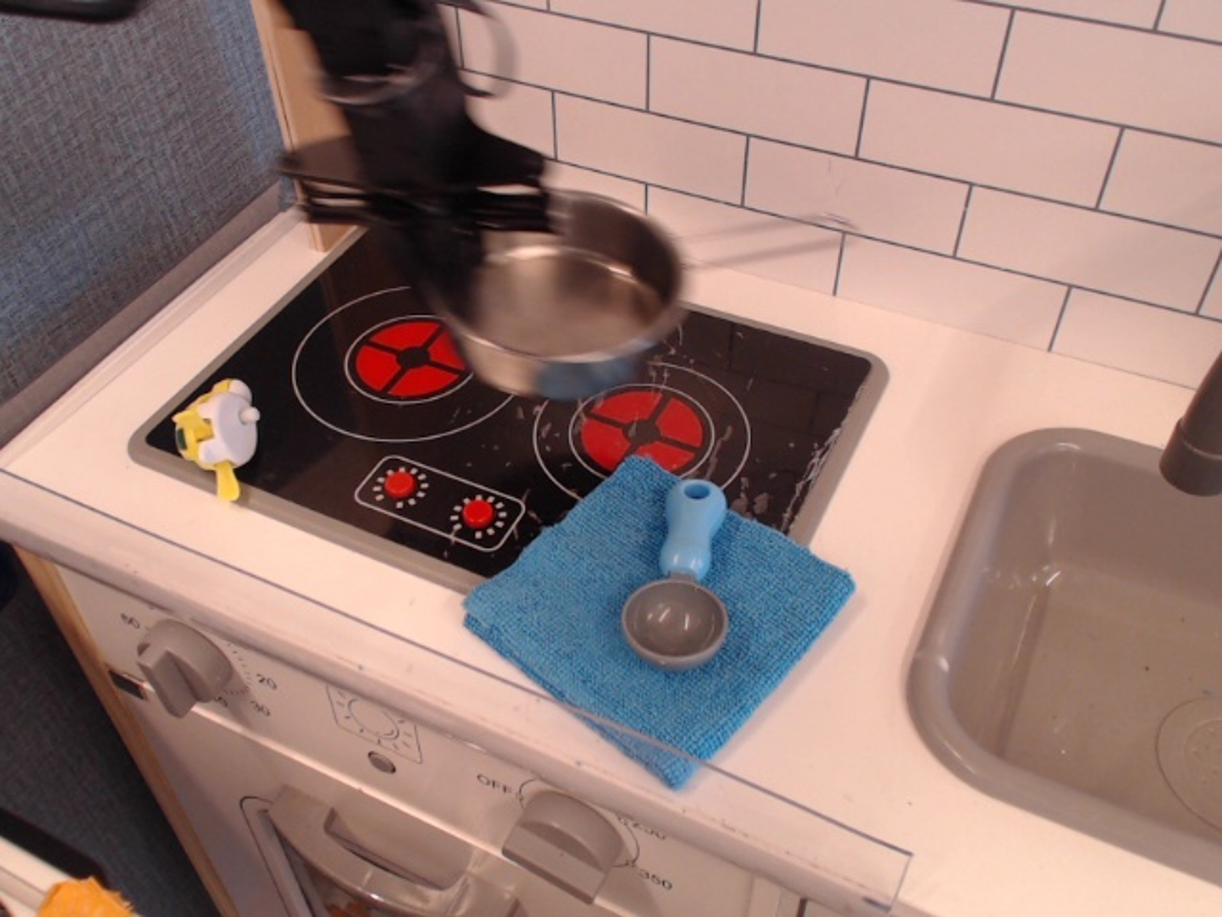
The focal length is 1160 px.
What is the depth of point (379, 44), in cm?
36.5
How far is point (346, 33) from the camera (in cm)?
36.2
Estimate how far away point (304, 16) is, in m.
0.357
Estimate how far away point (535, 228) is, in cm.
43.1
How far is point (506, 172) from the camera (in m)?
0.411
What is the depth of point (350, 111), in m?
0.389
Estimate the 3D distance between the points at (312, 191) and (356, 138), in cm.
4.9
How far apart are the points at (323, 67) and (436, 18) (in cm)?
4.7
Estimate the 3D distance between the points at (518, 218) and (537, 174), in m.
0.025
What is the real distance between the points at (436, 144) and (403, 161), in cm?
1.3
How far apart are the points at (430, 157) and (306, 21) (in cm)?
6.2
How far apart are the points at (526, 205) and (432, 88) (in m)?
0.053
